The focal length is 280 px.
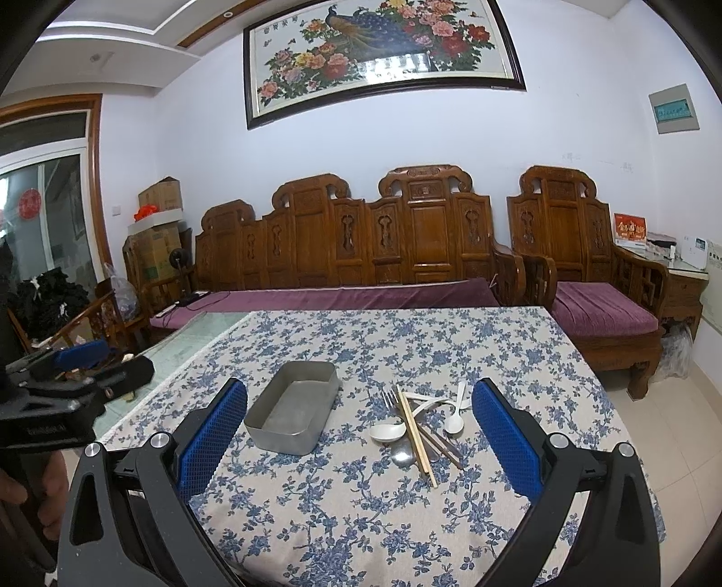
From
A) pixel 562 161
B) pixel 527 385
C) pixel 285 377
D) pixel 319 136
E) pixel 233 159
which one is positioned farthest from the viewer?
pixel 233 159

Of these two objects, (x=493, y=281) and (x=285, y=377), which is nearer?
(x=285, y=377)

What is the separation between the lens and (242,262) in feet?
5.949

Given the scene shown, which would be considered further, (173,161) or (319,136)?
(173,161)

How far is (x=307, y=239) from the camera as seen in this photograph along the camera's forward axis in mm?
1651

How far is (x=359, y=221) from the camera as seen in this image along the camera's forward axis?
1.544m

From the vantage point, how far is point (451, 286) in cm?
136.1

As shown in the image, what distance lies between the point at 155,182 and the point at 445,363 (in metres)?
2.799

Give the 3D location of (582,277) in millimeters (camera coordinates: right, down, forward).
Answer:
(1260, -151, 1195)

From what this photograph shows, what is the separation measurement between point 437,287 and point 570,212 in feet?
3.042

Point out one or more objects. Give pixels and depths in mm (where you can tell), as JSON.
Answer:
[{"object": "fork", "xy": [391, 400], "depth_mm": 507}, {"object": "carved wooden sofa", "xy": [361, 244], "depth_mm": 1559}, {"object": "white spoon", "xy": [388, 432], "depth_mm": 412}, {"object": "framed flower painting", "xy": [379, 54]}, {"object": "grey metal tin", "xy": [293, 413], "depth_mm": 496}, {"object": "metal spoon", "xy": [403, 455], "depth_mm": 379}]

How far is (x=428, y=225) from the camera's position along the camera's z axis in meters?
1.440

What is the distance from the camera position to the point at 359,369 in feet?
2.035

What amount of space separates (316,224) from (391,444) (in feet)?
4.743

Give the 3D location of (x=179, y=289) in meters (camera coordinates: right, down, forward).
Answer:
(-1.365, -0.114, 1.789)

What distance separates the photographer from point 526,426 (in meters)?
0.076

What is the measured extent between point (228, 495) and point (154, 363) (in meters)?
0.630

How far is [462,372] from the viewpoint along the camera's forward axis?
1.811ft
